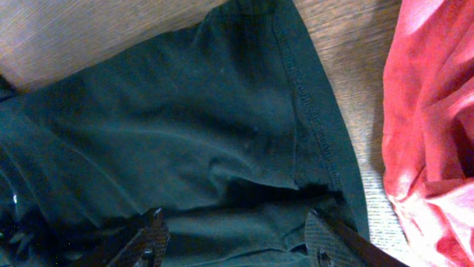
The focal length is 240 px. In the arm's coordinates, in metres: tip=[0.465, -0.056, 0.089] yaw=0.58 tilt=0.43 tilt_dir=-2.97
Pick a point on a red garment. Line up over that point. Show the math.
Red garment: at (428, 75)
Going straight down, the gripper lands at: (283, 150)
Gap right in the picture ≈ 0.071 m
Gap up in the picture ≈ 0.055 m
Picture right, in the arm's axes = (cos(yaw), sin(yaw)) = (cos(0.58), sin(0.58)) = (0.836, 0.548)
Picture up, in the arm's axes = (-sin(yaw), cos(yaw)) = (-0.548, 0.836)
Move = gap right × picture right + gap up × picture up = 0.071 × (0.836, 0.548) + 0.055 × (-0.548, 0.836) = (0.029, 0.085) m
New position = tip + move = (0.465, -0.056) + (0.029, 0.085) = (0.494, 0.029) m
Length of the move = √(0.029² + 0.085²) = 0.090 m
Lined up before moving (within 0.02 m)? 0.090 ≥ 0.02, so no
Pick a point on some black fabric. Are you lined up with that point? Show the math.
Black fabric: at (193, 128)
Going straight down, the gripper lands at: (283, 150)
Gap right in the picture ≈ -0.074 m
Gap up in the picture ≈ 0.010 m
Picture right, in the arm's axes = (cos(yaw), sin(yaw)) = (cos(0.58), sin(0.58)) = (0.836, 0.548)
Picture up, in the arm's axes = (-sin(yaw), cos(yaw)) = (-0.548, 0.836)
Move = gap right × picture right + gap up × picture up = -0.074 × (0.836, 0.548) + 0.010 × (-0.548, 0.836) = (-0.067, -0.032) m
New position = tip + move = (0.465, -0.056) + (-0.067, -0.032) = (0.398, -0.088) m
Length of the move = √((-0.067)² + (-0.032)²) = 0.074 m
Lined up (within 0.02 m)? 0.074 ≥ 0.02, so no
